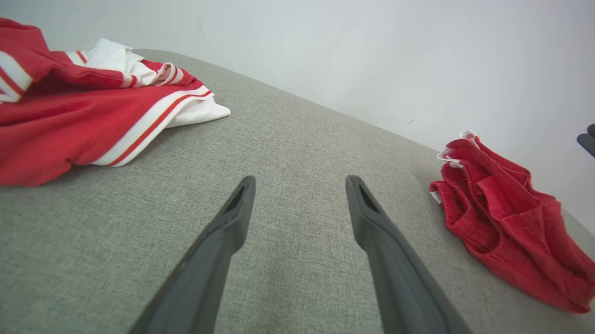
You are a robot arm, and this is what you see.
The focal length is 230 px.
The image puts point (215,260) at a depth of 2.7 inches.
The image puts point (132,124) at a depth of 6.2 inches.
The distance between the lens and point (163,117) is 6.8 inches.
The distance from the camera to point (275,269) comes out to 5.8 inches.
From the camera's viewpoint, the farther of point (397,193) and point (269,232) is point (397,193).
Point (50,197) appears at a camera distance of 5.2 inches.
